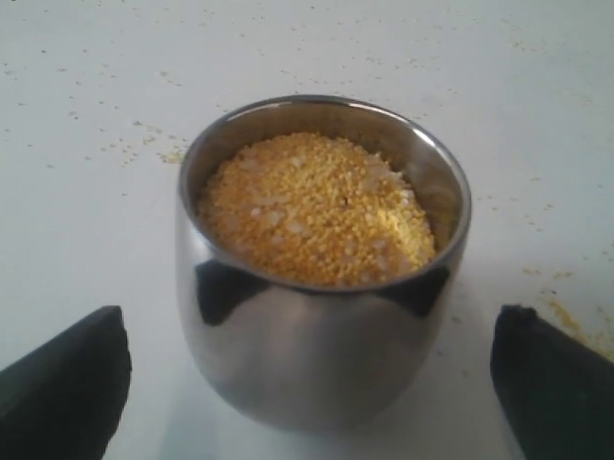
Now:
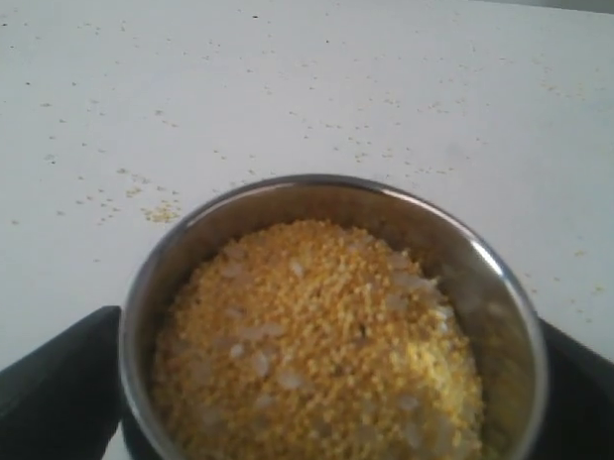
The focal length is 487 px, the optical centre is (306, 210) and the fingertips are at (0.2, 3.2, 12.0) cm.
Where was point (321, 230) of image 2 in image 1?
[313, 139]
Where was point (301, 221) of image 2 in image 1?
[296, 133]
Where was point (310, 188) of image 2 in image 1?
[305, 106]
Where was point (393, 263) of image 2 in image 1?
[368, 160]
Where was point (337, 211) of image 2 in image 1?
[326, 126]
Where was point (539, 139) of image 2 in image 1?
[504, 88]
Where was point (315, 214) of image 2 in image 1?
[308, 128]
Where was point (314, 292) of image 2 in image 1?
[309, 176]
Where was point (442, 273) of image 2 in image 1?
[407, 169]
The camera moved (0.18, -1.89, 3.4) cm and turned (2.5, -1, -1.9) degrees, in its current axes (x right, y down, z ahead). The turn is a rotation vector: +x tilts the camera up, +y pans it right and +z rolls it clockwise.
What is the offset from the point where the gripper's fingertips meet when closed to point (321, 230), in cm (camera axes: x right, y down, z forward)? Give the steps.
Match in image 1: (313, 139)
Lens distortion: small
Without the rotation = (313, 139) rotated by (-2.5, 1, 1.9) degrees = (323, 161)
Shift in y = 161 - 230 = -69 px
Pixels from centre = 161 - 210 = -49 px
Depth = (focal length * move down - pixels from centre * move ahead) / shift = (487 * (-1.89) - (-49) * 3.4) / (-69) = (-920.43 - (-166.6)) / (-69) = -753.83 / (-69) = 10.9 cm
Right of the camera = (x - centre x) * depth / focal length = (321 - 306) * 10.9 / 487 = 0.3 cm
Down from the camera = (y - centre y) * depth / focal length = (230 - 210) * 10.9 / 487 = 0.4 cm
Offset = (right, down, depth) - fingertips = (0.3, 0.4, 10.9) - (0.2, 3.2, 12.0) = (0.1, -2.8, -1.1) cm
Would the fingertips close on that exact spot? no
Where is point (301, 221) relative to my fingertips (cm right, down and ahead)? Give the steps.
Match in image 1: (296, 133)
Lens distortion: small
Without the rotation = (296, 133) rotated by (-2.5, 1, 1.9) degrees = (307, 155)
Shift in y = 155 - 221 = -66 px
Pixels from centre = 155 - 210 = -55 px
Depth = (focal length * move down - pixels from centre * move ahead) / shift = (487 * (-1.89) - (-55) * 3.4) / (-66) = (-920.43 - (-187)) / (-66) = -733.43 / (-66) = 11.1 cm
Right of the camera = (x - centre x) * depth / focal length = (301 - 306) * 11.1 / 487 = -0.1 cm
Down from the camera = (y - centre y) * depth / focal length = (221 - 210) * 11.1 / 487 = 0.3 cm
Offset = (right, down, depth) - fingertips = (-0.1, 0.3, 11.1) - (0.2, 3.2, 12.0) = (-0.3, -2.9, -0.9) cm
Would the fingertips close on that exact spot? no
